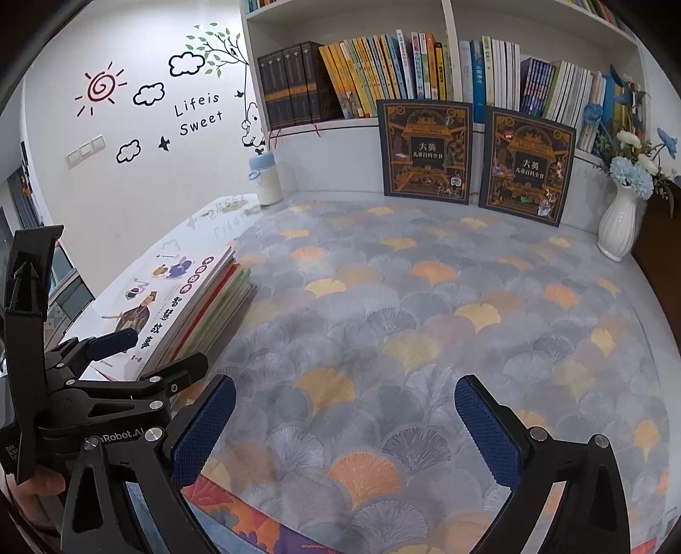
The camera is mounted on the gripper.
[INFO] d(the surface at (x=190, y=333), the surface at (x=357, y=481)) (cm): 23
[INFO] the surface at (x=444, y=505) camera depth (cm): 14
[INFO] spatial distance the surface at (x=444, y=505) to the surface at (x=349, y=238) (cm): 40
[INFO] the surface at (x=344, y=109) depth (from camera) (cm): 53
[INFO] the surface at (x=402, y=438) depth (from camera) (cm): 19
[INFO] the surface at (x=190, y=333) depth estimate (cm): 26
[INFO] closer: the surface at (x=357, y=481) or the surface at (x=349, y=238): surface at (x=357, y=481)
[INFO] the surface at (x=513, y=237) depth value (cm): 40
